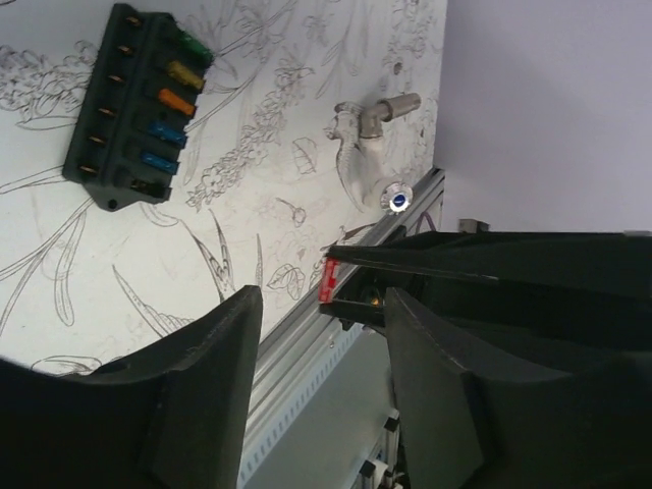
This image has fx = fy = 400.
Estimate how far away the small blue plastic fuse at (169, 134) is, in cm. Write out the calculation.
Actual span ≈ 2.1 cm
Opposite edges: (148, 125), (186, 141)
Span in the image = √((186 - 148)² + (141 - 125)²) = 41 px
Depth = focal length × actual span / span in the image = 400 × 2.1 / 41 = 20.5 cm
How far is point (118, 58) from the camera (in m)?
0.199
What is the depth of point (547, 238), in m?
0.163
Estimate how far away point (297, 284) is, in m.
0.425
